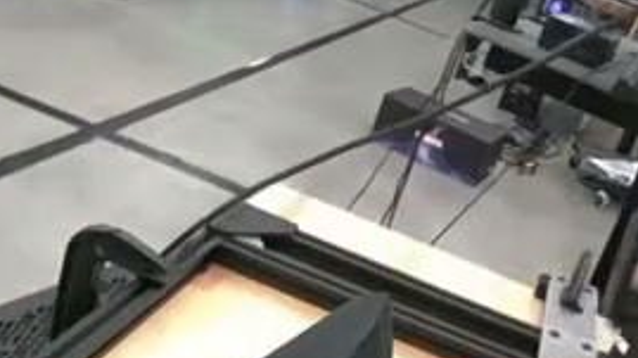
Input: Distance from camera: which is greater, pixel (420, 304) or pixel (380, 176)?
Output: pixel (380, 176)
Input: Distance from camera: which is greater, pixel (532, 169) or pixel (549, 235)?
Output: pixel (532, 169)
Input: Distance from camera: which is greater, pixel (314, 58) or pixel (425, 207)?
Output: pixel (314, 58)
